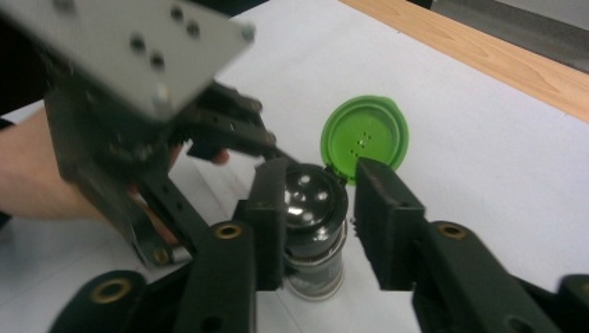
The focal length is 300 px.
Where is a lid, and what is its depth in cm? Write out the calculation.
Position in the image: (364, 129)
Edges: (321, 152), (405, 122)
Apparent size = √((405 − 321)² + (152 − 122)²) = 89 px
True size ≈ 3.9 cm
Distance from the camera = focal length × true size ÷ apparent size = 300 × 3.9 ÷ 89 = 13.1 cm
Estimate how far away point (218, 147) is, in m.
0.175
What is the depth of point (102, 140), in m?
0.123
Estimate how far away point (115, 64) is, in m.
0.091
